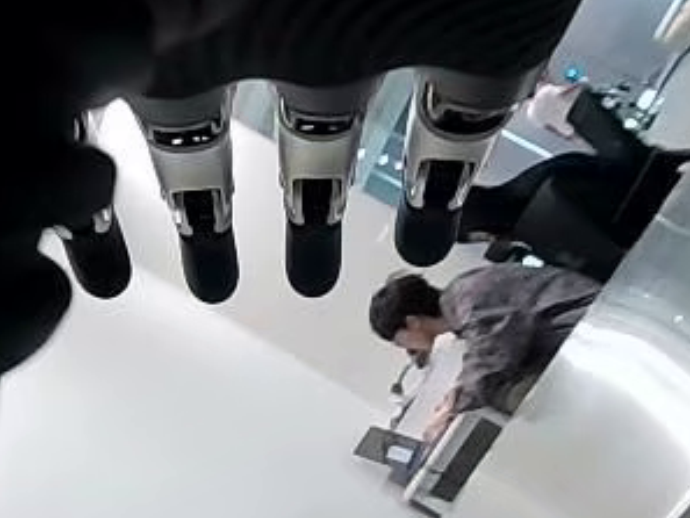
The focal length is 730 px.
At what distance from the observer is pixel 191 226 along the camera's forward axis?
18.2cm

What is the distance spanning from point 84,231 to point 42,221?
0.318ft

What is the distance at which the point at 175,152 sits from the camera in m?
0.135

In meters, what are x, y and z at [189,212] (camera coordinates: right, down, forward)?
(-0.036, -0.011, 0.171)

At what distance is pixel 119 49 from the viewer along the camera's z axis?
59 millimetres

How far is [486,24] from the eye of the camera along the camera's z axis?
0.084 metres

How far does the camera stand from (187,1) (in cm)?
6.5

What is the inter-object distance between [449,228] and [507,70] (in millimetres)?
104

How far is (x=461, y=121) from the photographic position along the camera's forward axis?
0.382 ft

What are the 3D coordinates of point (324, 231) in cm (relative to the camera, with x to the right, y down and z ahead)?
(-0.5, -0.6, 16.6)

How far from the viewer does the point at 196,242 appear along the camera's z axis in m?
0.192

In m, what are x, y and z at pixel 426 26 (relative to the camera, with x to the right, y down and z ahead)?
(0.008, -0.023, 0.084)

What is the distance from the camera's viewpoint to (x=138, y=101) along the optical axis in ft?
0.351

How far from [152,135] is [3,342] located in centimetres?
8.0

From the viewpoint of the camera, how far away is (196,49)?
0.082m
